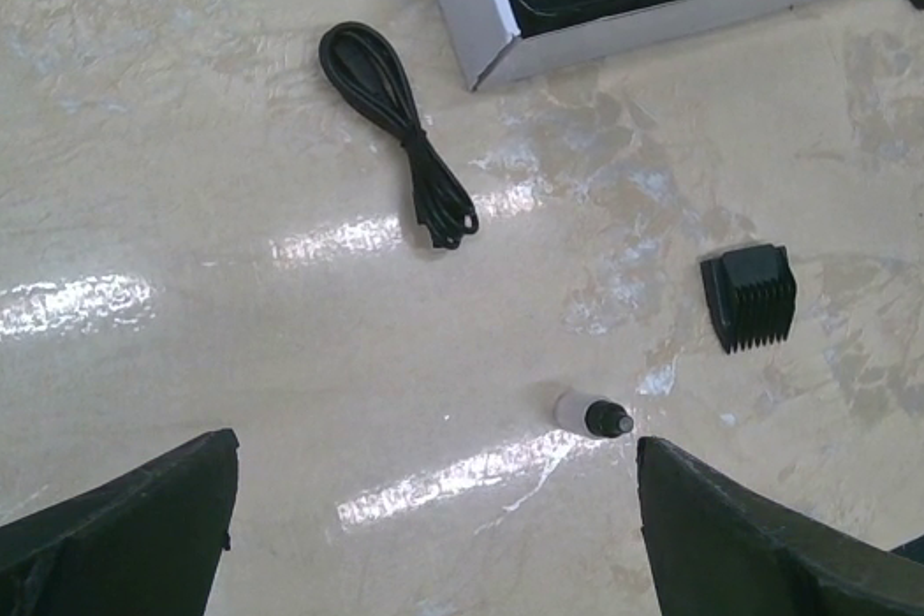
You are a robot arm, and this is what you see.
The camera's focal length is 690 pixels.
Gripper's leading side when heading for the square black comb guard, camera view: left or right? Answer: right
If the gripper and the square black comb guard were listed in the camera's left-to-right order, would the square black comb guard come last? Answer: yes
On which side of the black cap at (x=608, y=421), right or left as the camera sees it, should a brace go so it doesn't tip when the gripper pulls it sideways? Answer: left
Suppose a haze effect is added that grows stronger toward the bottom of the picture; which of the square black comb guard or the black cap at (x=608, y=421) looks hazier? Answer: the black cap
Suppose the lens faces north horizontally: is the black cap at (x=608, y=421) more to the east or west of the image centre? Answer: east
